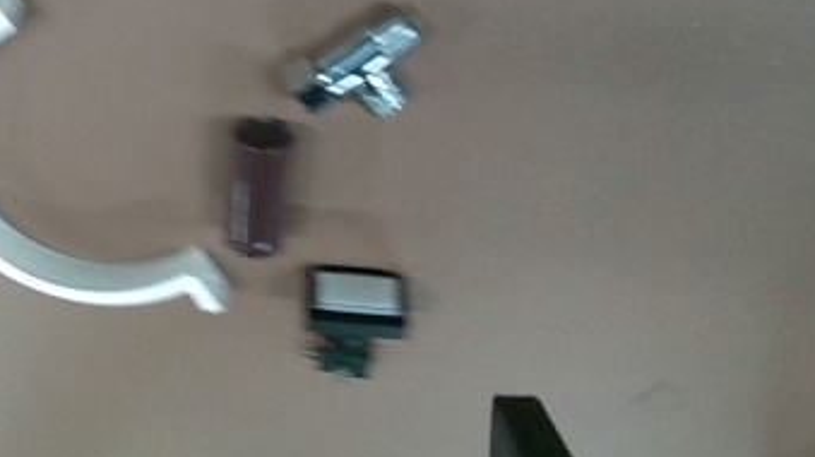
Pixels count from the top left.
**If the brown block located at [256, 186] were nudged toward the picture's centre line, which way would it travel, left or right?**
right

**To push the brown block located at [256, 186] off the nearer of the photo's left and right edges, which side of it do I poke, left or right?**
right

